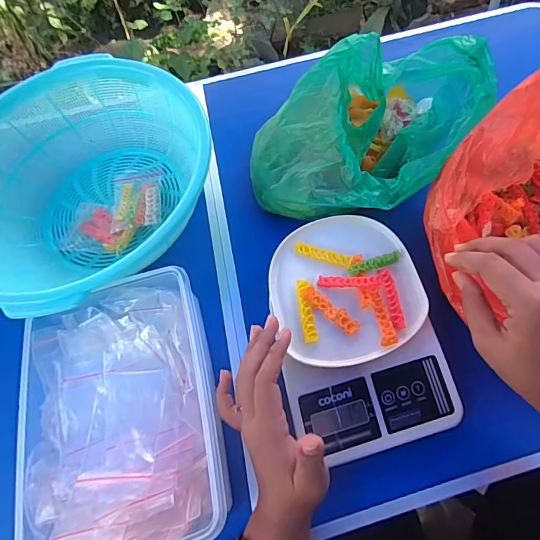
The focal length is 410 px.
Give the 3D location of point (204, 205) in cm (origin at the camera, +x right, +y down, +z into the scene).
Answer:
(-7.8, -8.6, 54.4)

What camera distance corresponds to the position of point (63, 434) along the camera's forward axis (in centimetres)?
41.3

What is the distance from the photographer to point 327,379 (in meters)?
0.417

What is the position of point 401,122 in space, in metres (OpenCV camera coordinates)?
(0.168, -0.187, 0.481)

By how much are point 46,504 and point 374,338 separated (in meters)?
0.300

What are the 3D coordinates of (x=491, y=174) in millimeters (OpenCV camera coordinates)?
(210, -90, 352)

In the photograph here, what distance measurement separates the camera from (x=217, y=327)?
1.571 feet

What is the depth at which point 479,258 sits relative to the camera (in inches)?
10.85

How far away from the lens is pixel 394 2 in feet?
4.048

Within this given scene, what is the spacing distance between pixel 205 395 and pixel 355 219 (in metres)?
0.230

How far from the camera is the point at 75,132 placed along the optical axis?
1.918 feet

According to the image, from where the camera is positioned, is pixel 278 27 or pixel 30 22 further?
pixel 278 27

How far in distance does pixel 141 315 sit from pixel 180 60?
2.915 ft

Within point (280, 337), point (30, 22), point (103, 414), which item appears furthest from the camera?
point (30, 22)

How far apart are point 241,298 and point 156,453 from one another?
0.170 metres

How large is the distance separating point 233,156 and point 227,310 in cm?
21.5

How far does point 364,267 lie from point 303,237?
76 mm

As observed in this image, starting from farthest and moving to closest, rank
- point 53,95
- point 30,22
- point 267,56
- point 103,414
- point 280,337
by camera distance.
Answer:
point 267,56 > point 30,22 > point 53,95 > point 103,414 > point 280,337

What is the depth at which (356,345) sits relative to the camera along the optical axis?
1.331 feet

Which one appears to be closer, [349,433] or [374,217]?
[349,433]

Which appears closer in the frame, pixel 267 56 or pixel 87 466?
pixel 87 466

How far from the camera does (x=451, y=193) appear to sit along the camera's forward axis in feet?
1.216

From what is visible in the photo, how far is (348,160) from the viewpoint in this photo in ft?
1.452
